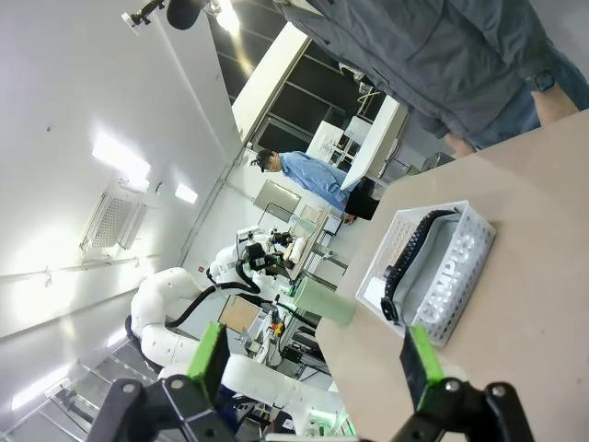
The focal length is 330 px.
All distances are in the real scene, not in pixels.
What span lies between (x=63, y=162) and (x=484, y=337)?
2.297 meters

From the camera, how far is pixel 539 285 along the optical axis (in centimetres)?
30.4

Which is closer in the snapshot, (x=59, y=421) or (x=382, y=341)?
(x=382, y=341)

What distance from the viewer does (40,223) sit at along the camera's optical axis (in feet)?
5.730

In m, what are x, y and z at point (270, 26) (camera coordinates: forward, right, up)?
(4.461, -0.376, 3.113)

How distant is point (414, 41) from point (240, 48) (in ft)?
15.979

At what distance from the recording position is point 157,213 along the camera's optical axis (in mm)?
3625

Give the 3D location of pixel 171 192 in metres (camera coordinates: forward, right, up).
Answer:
(3.744, -1.458, 0.417)

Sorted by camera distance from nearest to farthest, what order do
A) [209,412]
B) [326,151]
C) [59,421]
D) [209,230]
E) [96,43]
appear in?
[209,412], [96,43], [59,421], [326,151], [209,230]

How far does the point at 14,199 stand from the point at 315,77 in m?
4.671

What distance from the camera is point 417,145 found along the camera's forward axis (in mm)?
3223

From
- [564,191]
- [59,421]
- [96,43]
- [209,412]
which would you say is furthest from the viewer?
[59,421]

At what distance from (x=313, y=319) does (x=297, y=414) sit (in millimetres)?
1413

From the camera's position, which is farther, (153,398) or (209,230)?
(209,230)

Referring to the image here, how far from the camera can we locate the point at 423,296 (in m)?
0.461

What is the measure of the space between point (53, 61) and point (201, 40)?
1579mm

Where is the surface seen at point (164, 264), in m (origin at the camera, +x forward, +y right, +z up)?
(4.609, -1.914, -0.538)

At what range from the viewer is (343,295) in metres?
1.031

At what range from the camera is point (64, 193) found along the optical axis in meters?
1.894

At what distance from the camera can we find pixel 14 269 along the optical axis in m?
1.616

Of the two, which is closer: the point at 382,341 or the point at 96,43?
the point at 382,341

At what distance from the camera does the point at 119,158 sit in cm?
236.6

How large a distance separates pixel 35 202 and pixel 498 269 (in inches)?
89.87
